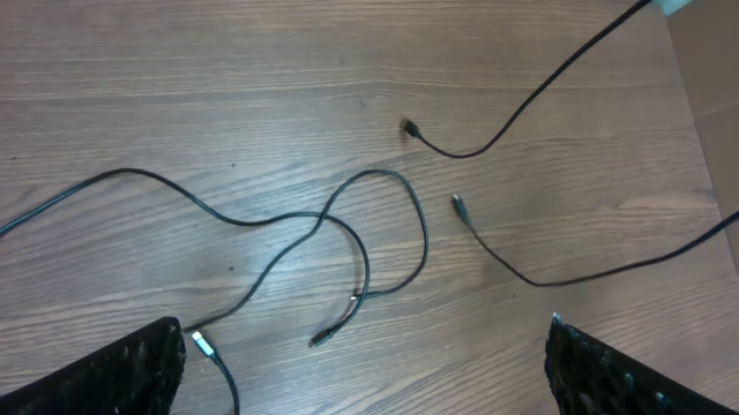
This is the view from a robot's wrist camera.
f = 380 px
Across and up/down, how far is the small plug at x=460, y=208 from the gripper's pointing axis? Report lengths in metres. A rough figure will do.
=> right: 0.12, down: 0.16
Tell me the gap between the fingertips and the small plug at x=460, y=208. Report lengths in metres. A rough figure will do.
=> 0.44
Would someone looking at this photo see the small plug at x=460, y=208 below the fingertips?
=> no
